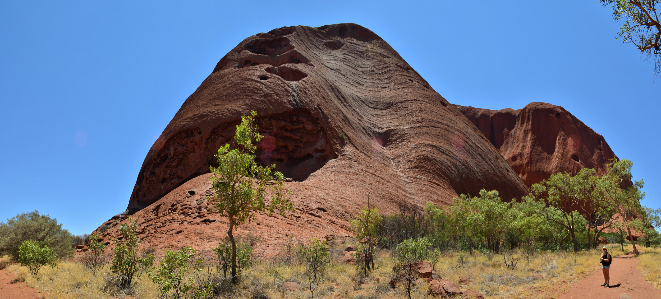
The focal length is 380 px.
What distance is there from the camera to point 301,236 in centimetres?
1527

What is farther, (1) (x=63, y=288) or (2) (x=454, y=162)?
(2) (x=454, y=162)

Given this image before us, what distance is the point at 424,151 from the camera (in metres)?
31.3

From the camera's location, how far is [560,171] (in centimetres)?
5122

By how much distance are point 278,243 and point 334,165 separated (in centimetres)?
1183

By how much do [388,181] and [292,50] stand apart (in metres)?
20.7

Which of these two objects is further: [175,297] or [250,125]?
[250,125]

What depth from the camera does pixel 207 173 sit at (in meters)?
22.7

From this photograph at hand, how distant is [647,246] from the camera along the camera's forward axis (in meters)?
24.4

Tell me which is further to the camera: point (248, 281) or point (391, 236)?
point (391, 236)

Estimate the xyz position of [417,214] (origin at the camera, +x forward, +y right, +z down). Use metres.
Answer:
(22.95, 5.29, 3.97)

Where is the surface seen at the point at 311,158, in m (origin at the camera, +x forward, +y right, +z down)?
(26.84, -1.33, 0.65)

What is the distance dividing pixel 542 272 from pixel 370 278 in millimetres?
5455

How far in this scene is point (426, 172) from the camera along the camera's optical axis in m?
29.5

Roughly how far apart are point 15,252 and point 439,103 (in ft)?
123

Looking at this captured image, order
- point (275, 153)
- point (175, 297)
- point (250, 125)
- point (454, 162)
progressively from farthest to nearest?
point (454, 162), point (275, 153), point (250, 125), point (175, 297)

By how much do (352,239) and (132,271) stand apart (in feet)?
28.3

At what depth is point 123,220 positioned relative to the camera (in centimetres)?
2145

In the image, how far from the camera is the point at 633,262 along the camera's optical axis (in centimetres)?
1473

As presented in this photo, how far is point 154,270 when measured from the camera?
10.5 m

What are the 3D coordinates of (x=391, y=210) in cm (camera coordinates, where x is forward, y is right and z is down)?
(2267, 366, 366)

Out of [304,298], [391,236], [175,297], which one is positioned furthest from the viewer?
[391,236]

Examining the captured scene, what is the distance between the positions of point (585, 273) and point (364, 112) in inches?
1026
